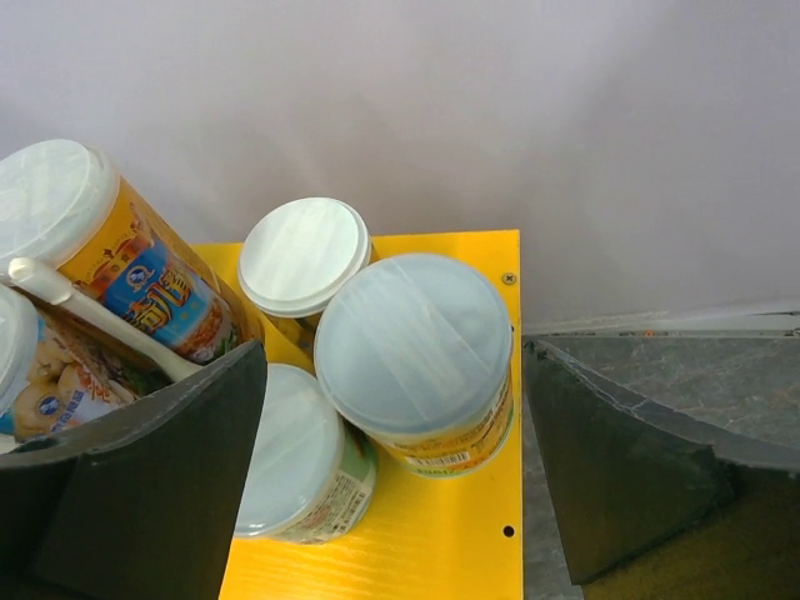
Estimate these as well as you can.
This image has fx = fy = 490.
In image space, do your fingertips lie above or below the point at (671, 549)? The fingertips appear above the point at (671, 549) in the picture.
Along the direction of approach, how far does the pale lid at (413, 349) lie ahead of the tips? That'd be 18 millimeters.
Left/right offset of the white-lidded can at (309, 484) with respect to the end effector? Maybe 32 millimeters left.
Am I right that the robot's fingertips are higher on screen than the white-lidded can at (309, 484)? Yes.
